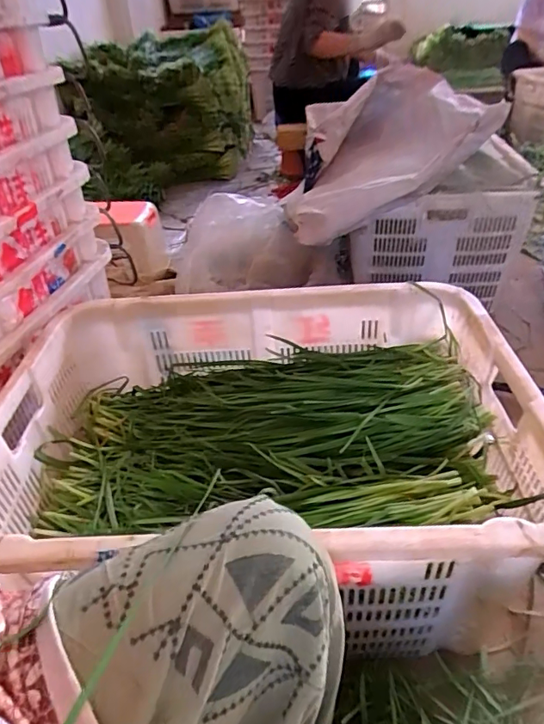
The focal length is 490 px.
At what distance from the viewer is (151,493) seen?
682 millimetres

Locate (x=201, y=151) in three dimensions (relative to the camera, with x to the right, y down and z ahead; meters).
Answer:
(-0.386, -1.157, 2.665)

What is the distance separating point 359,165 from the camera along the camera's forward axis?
1334 mm

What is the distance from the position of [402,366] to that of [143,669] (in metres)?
0.58

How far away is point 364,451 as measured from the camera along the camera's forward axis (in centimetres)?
67.5

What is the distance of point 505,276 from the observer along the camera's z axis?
157.5cm

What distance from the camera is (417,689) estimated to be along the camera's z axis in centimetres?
64.8

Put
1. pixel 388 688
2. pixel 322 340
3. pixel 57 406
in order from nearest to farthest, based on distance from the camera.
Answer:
1. pixel 388 688
2. pixel 57 406
3. pixel 322 340

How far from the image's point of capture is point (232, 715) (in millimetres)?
309

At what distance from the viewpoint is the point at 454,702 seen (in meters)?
0.64

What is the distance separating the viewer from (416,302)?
32.18 inches

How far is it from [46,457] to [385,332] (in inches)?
22.83

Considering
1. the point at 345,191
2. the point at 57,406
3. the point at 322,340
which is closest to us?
the point at 57,406

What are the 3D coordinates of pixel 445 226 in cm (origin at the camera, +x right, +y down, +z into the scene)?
(44.4, -34.7, 124.0)

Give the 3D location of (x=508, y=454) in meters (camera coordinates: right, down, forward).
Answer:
(0.301, 0.118, 0.618)

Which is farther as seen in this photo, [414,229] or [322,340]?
[414,229]

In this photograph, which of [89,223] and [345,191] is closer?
[89,223]

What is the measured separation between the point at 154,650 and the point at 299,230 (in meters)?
0.99

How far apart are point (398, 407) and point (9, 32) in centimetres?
79.2

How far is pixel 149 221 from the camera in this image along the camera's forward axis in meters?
1.66

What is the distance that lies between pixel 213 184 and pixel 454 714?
257.0 centimetres

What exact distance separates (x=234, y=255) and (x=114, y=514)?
96.2 centimetres

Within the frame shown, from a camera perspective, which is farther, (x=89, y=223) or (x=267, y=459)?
(x=89, y=223)
